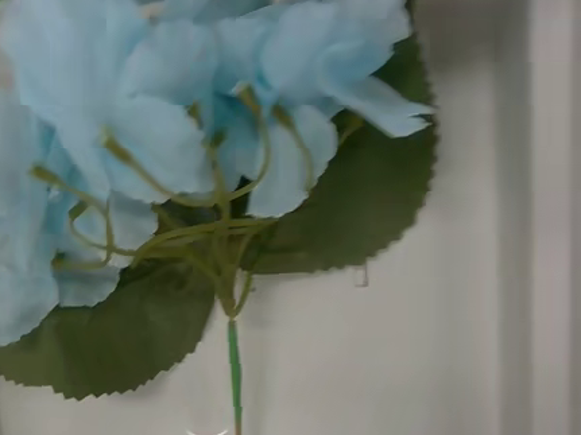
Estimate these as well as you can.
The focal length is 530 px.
If the image is split into two equal columns numbered 0 and 1 from the left, which holds the broad leaf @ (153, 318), column 0 or column 1?
Answer: Column 0
Which side of the image has the broad leaf in it, left or right?
Answer: Left
